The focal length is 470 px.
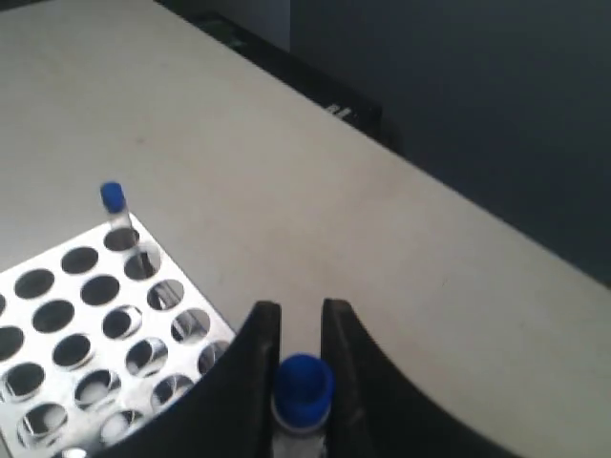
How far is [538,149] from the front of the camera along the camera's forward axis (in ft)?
2.29

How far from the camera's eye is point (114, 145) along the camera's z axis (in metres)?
0.49

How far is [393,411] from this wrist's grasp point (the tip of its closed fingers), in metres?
0.05

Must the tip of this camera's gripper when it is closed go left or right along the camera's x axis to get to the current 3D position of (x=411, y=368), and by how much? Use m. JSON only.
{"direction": "right", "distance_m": 0.077}

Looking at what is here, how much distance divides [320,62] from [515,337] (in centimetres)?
79.0

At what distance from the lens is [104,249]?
0.29 meters

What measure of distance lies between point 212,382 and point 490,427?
0.29 m

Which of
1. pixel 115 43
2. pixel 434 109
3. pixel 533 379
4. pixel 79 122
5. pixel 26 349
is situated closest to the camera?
pixel 26 349

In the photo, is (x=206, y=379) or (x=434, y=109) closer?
(x=206, y=379)

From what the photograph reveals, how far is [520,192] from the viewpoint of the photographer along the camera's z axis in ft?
2.47

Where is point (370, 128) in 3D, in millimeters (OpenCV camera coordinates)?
(126, -154, 894)

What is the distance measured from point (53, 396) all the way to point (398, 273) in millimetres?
262

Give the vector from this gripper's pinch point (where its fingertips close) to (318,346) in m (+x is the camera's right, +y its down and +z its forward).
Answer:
(0.011, 0.068, 0.222)

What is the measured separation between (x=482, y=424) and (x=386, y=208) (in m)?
0.20

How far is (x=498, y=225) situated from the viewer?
43.9 centimetres

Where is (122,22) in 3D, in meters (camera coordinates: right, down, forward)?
(-0.267, -0.275, 0.698)

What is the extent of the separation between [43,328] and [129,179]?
0.23 meters

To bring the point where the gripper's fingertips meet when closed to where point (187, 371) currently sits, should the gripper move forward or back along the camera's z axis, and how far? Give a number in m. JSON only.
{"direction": "forward", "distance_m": 0.117}

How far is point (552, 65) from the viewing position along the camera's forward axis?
0.63 metres

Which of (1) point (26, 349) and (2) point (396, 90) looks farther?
(2) point (396, 90)

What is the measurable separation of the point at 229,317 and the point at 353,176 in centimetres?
19.9

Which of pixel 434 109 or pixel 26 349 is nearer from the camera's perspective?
pixel 26 349

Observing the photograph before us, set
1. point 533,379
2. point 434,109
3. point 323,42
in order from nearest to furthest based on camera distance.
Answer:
point 533,379
point 434,109
point 323,42

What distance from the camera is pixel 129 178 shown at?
1.496ft

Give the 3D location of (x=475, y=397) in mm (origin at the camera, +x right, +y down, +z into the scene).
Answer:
(117, 128, 323)

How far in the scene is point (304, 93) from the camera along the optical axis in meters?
0.93

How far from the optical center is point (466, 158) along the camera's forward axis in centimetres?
81.3
